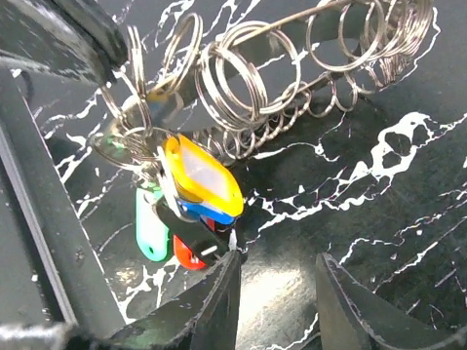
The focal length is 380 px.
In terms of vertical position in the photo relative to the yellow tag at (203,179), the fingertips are further down.
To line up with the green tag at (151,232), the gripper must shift left.
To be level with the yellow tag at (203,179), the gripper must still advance 3 centimetres.
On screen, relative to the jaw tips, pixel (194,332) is lower.
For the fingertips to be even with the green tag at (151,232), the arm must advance 5 centimetres.
